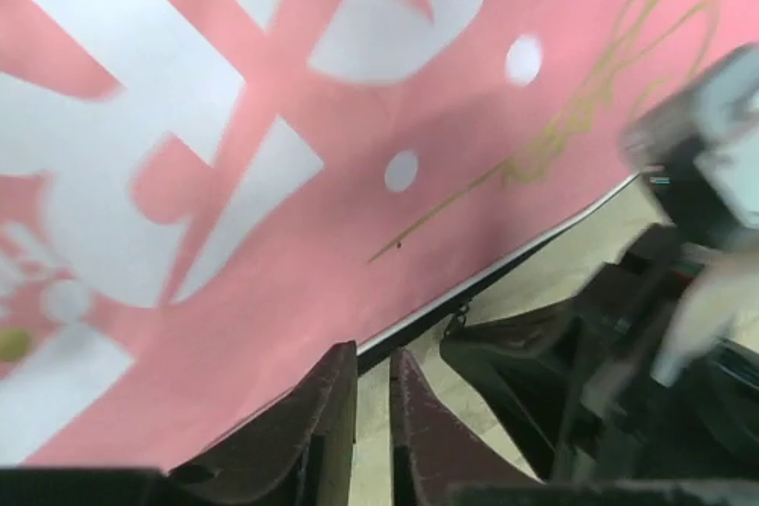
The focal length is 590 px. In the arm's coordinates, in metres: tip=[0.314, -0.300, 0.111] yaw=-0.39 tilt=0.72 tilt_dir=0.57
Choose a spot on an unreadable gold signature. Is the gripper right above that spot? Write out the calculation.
Unreadable gold signature: pixel (527, 165)
Spot straight below the gripper: (280, 269)
Error right in the image ≈ 0.112 m
Error up in the image ≈ 0.033 m
Image right, in the arm's axes = (cos(yaw), sin(yaw)) = (cos(-0.39), sin(-0.39)) = (0.925, -0.380)
Image up, in the arm's axes = (-sin(yaw), cos(yaw)) = (0.380, 0.925)
Move = error right × image right + error up × image up = 0.112 × (0.925, -0.380) + 0.033 × (0.380, 0.925) = (0.116, -0.012) m
Goal = tip + move = (0.314, -0.300) + (0.116, -0.012) = (0.430, -0.312) m
Length of the move = √(0.116² + (-0.012)²) = 0.117 m
Lined up (within 0.02 m)? 0.117 ≥ 0.02, so no
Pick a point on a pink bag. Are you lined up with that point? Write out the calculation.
Pink bag: pixel (229, 128)
Spot straight below the gripper: (280, 269)
Error right in the image ≈ -0.017 m
Error up in the image ≈ 0.051 m
Image right, in the arm's axes = (cos(yaw), sin(yaw)) = (cos(-0.39), sin(-0.39)) = (0.925, -0.380)
Image up, in the arm's axes = (-sin(yaw), cos(yaw)) = (0.380, 0.925)
Move = error right × image right + error up × image up = -0.017 × (0.925, -0.380) + 0.051 × (0.380, 0.925) = (0.004, 0.054) m
Goal = tip + move = (0.314, -0.300) + (0.004, 0.054) = (0.318, -0.246) m
Length of the move = √(0.004² + 0.054²) = 0.054 m
Lined up (within 0.02 m)? 0.054 ≥ 0.02, so no
